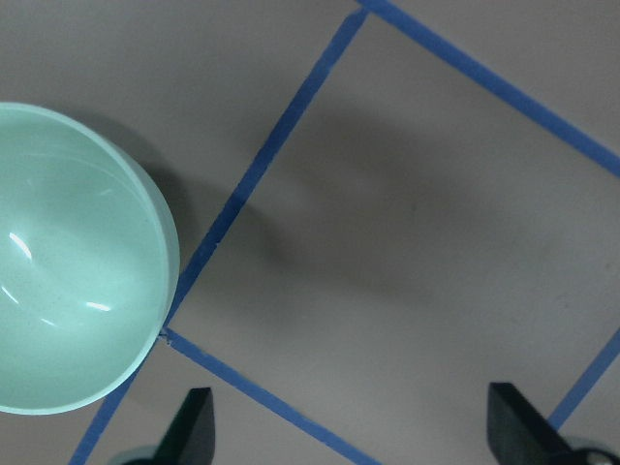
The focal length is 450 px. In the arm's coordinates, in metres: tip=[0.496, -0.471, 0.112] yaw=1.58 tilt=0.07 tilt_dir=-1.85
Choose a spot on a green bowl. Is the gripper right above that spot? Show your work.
Green bowl: pixel (89, 241)
Where the gripper would land: (347, 313)
Gap right in the image ≈ -0.151 m
Gap up in the image ≈ 0.047 m
Image right, in the arm's axes = (cos(yaw), sin(yaw)) = (cos(1.58), sin(1.58)) = (-0.009, 1.000)
Image up, in the arm's axes = (-sin(yaw), cos(yaw)) = (-1.000, -0.009)
Move = gap right × image right + gap up × image up = -0.151 × (-0.009, 1.000) + 0.047 × (-1.000, -0.009) = (-0.046, -0.151) m
Goal = tip + move = (0.496, -0.471) + (-0.046, -0.151) = (0.450, -0.622) m
Distance to move = √((-0.046)² + (-0.151)²) = 0.158 m
Lined up (within 0.02 m)? 0.158 ≥ 0.02, so no
